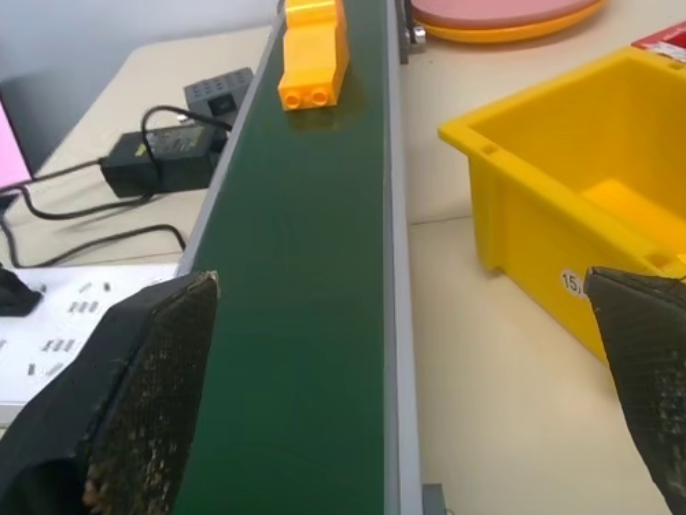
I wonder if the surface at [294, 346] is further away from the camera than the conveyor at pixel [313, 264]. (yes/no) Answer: No
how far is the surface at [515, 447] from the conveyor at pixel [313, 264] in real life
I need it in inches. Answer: 4.2 inches
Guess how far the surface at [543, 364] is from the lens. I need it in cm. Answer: 23.8 centimeters
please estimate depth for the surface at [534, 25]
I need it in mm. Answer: 449 millimeters
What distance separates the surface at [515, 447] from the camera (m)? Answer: 0.213 meters
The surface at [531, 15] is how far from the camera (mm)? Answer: 442 millimeters
